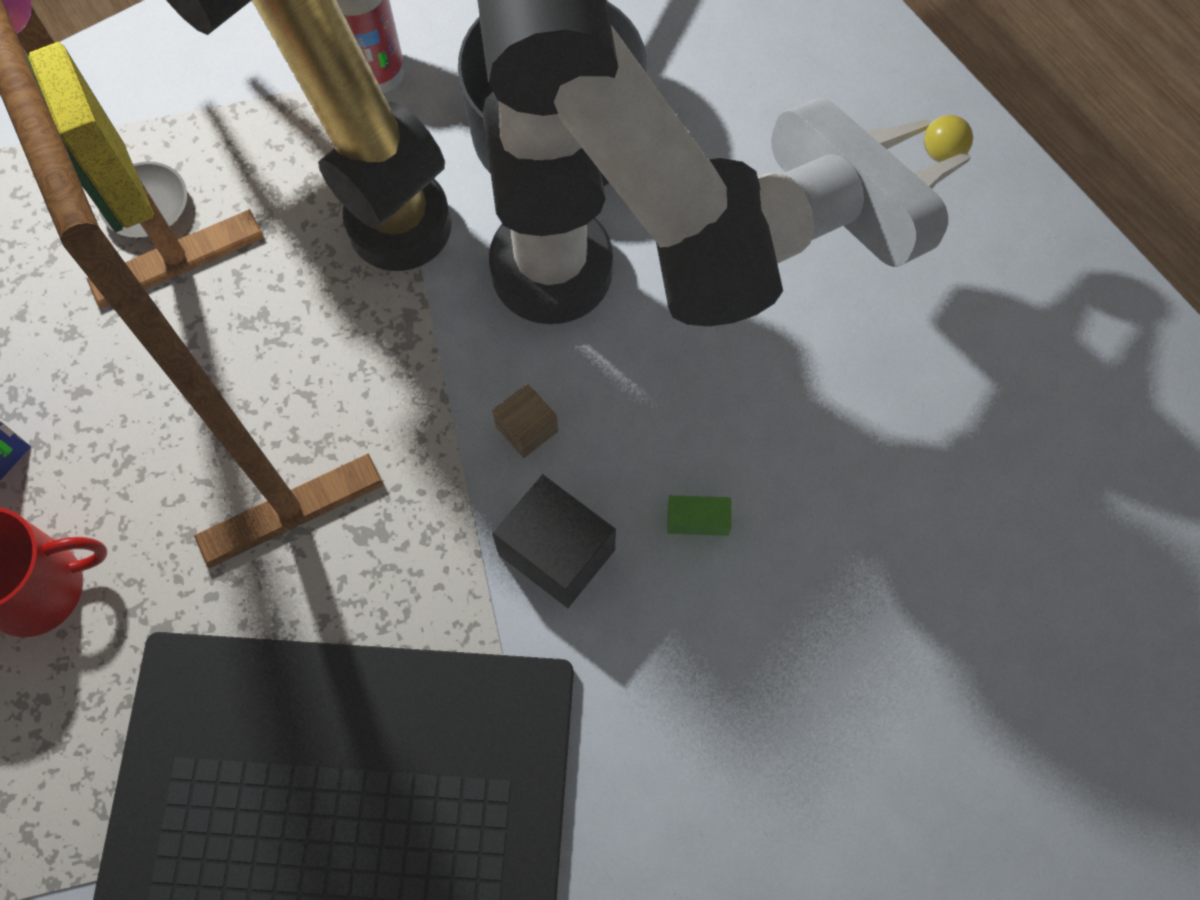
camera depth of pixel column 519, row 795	942 millimeters
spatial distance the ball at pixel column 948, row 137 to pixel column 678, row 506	374 millimeters
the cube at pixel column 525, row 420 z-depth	1027 millimeters
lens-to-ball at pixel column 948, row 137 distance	995 millimeters
